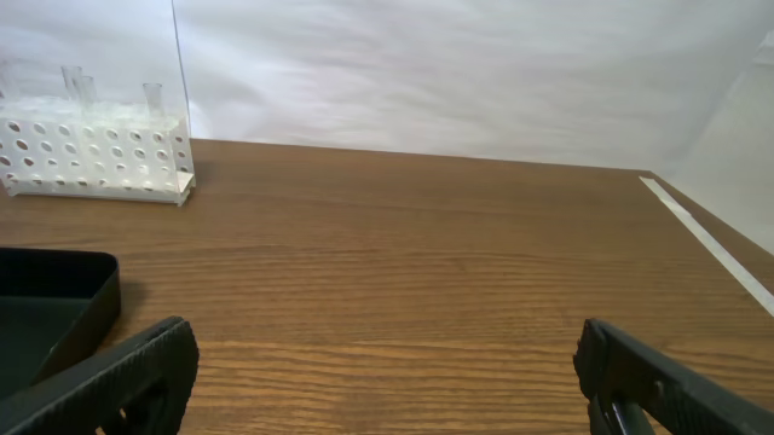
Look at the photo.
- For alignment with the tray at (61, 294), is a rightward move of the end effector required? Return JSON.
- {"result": false}
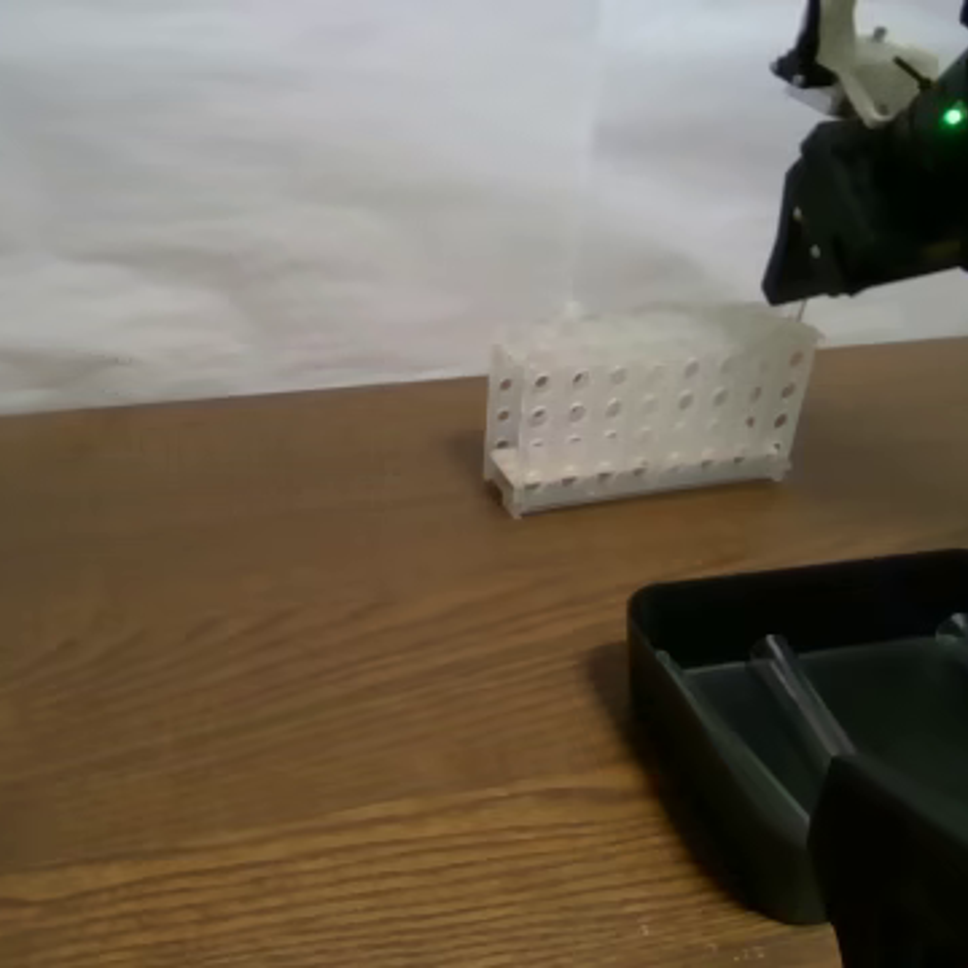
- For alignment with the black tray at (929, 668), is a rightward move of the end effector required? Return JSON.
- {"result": true}
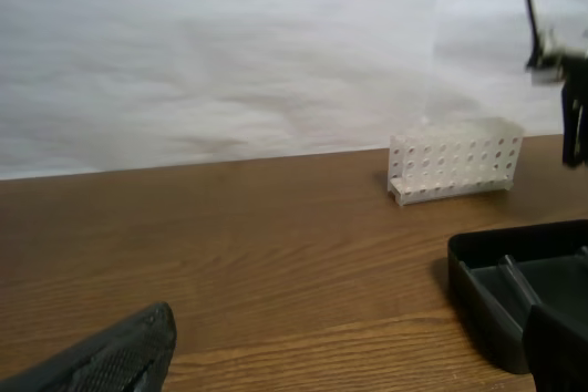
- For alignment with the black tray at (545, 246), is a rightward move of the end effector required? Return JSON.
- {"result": true}
